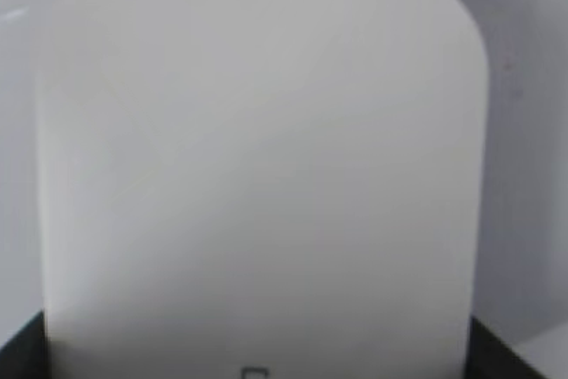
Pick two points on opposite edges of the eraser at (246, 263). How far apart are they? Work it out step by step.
Physical size ≈ 6.0 cm
Edge pixels: (44, 263), (474, 263)
Size in the image = 474 − 44 = 430 px
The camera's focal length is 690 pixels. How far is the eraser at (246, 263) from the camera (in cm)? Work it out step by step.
Depth = focal length × physical size ÷ size in the image = 690 × 6.0 ÷ 430 = 9.6 cm
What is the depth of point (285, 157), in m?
0.09
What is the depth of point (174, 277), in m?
0.10
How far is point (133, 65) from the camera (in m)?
0.09
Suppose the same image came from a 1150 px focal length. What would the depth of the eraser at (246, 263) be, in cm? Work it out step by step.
Depth = focal length × physical size ÷ size in the image = 1150 × 6.0 ÷ 430 = 16.0 cm
